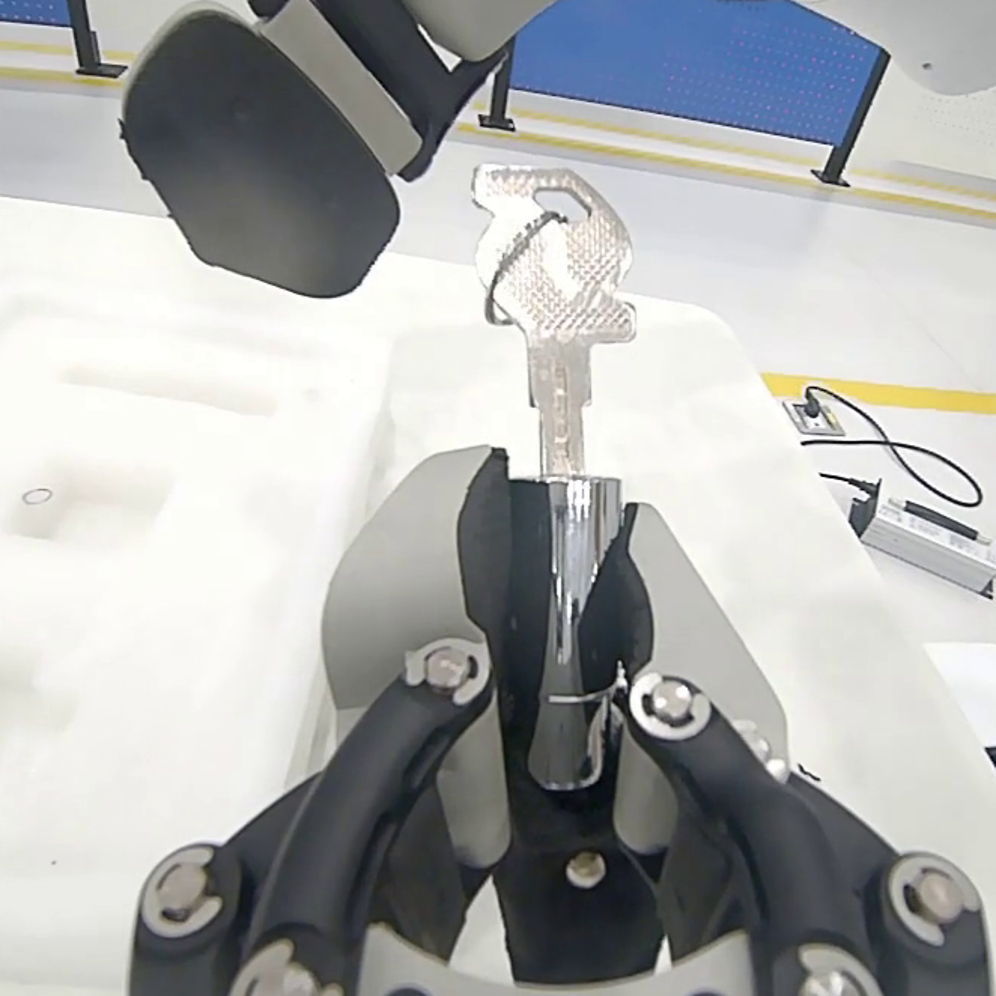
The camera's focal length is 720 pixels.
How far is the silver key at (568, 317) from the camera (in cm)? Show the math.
True span ≈ 2.1 cm
Endpoints: (512, 322), (634, 313)
Span in pixels = √((634 - 512)² + (322 - 313)²) = 122 px
Distance = focal length · true span / span in pixels = 720 · 2.1 / 122 = 12.4 cm
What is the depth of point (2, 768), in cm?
19.9
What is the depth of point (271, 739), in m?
0.220
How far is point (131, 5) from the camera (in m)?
2.335
